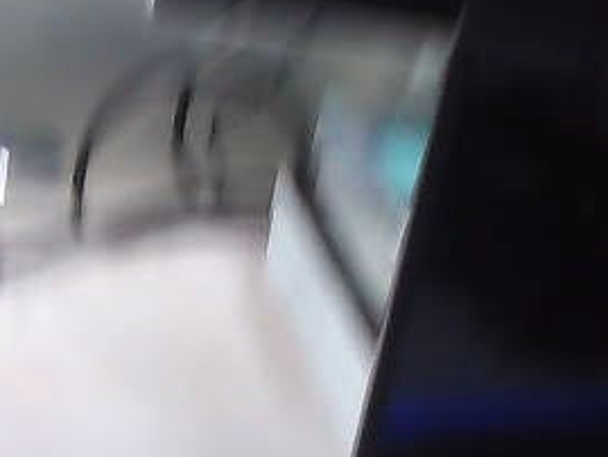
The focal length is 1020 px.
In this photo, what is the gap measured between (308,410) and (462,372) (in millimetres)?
178

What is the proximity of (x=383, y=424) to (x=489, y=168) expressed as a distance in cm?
9.1

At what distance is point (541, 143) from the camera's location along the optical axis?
12.07 inches

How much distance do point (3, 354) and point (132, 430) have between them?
73mm

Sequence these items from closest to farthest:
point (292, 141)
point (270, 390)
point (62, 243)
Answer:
1. point (270, 390)
2. point (62, 243)
3. point (292, 141)

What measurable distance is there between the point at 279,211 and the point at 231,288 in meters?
0.055

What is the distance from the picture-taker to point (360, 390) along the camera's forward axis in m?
0.472

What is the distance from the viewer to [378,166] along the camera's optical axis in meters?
0.519

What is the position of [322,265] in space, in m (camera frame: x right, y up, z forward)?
(0.009, -0.019, 0.531)

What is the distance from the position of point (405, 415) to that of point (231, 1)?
0.185m

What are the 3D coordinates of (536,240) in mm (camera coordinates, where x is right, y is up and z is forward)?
(73, -4, 322)

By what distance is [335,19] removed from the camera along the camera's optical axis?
0.434 metres

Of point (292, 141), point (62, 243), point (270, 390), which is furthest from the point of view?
point (292, 141)

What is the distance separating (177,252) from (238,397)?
0.415ft

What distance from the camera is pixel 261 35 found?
59.7cm

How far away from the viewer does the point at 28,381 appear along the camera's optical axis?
465mm

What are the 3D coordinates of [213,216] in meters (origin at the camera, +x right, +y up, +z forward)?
(-0.057, 0.008, 0.643)

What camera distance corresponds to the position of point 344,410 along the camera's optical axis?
488 mm

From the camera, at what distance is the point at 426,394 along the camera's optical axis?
13.22 inches

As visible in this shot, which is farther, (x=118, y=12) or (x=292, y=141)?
(x=292, y=141)

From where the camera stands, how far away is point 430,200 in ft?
1.001

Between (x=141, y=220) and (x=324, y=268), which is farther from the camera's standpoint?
(x=141, y=220)
